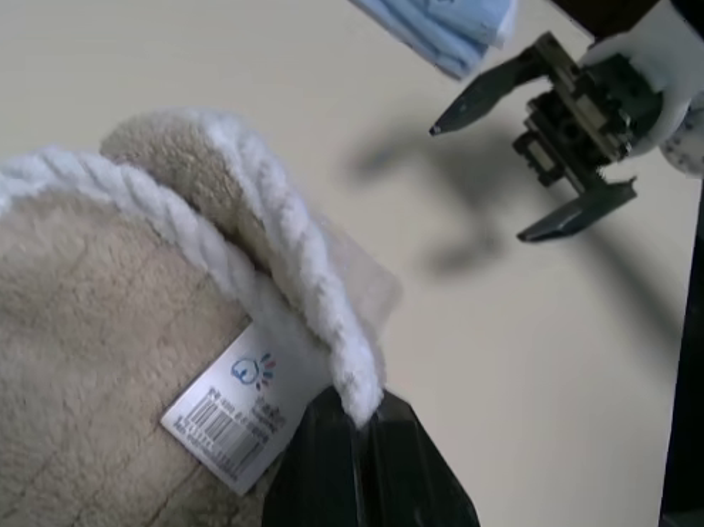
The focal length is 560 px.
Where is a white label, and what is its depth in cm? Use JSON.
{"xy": [236, 416], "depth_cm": 12.7}
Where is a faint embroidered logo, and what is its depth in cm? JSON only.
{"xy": [252, 372], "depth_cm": 12.8}
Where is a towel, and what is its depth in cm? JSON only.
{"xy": [451, 31], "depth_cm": 45.2}
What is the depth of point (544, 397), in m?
0.34
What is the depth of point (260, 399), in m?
0.13
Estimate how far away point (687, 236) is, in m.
0.51
